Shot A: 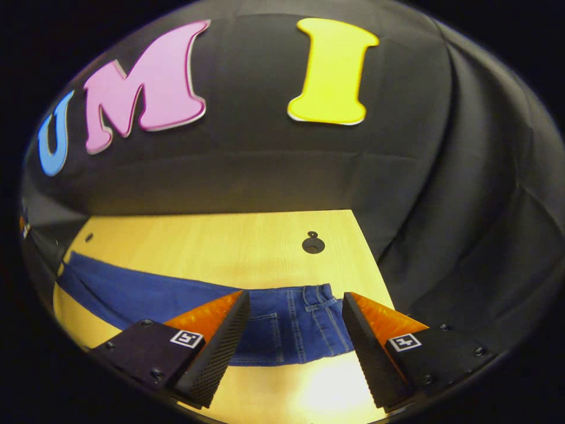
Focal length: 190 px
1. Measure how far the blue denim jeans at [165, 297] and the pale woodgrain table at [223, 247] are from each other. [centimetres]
20.7
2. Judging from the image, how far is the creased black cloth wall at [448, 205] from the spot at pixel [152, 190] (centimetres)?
84.5
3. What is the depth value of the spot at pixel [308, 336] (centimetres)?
24.5
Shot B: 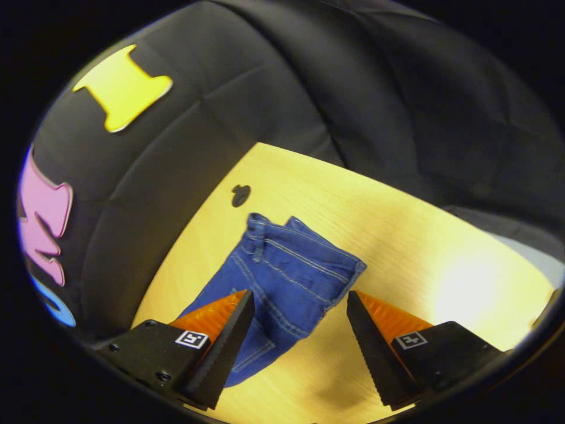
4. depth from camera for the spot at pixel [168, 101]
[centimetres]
26.6
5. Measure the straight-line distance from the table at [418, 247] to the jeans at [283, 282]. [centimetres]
15.9
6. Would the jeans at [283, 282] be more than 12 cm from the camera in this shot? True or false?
True
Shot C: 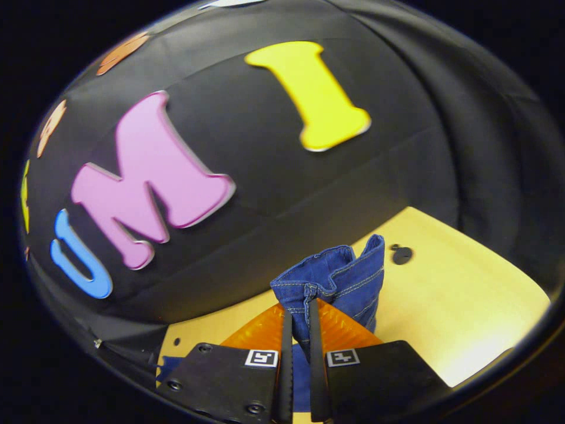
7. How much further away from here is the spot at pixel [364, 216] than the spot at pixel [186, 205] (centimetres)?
11.8
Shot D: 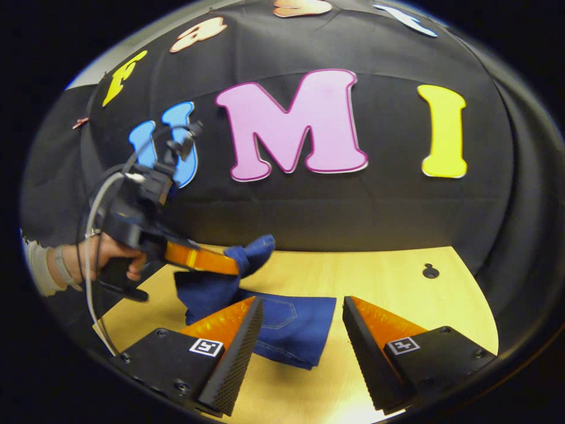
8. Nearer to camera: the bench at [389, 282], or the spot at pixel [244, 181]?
bench at [389, 282]
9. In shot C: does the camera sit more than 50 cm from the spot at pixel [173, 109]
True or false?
False
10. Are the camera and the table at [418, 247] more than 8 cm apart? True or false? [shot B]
True
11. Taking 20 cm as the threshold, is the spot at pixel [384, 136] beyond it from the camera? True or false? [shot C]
True
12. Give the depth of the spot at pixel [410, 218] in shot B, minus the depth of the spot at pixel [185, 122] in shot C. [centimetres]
-8.9
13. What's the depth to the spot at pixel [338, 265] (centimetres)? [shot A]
39.0
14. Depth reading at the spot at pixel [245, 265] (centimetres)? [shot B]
26.3
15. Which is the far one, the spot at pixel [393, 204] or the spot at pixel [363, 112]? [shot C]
spot at pixel [393, 204]
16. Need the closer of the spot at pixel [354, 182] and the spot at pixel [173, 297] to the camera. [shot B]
spot at pixel [354, 182]
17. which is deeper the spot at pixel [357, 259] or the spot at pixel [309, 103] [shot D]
spot at pixel [357, 259]
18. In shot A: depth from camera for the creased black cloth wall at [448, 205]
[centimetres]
38.9
